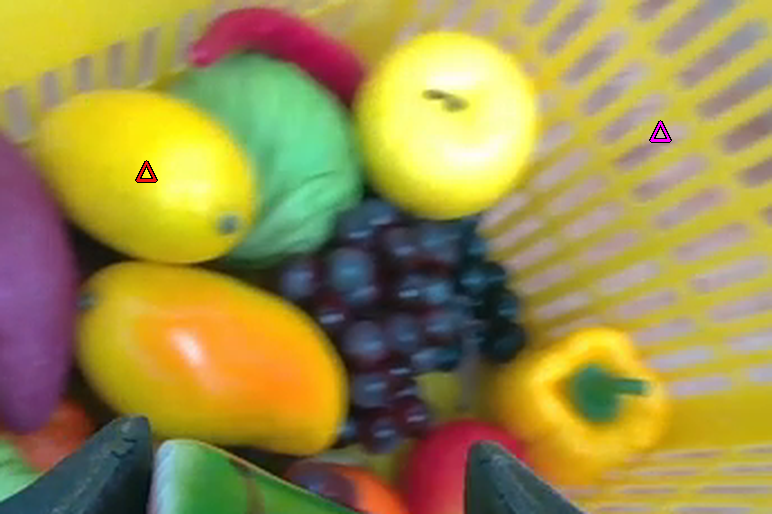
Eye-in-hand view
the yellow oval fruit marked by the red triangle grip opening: 5.9 cm.
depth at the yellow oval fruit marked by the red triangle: 30.5 cm.
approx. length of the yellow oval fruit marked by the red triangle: 8.7 cm.
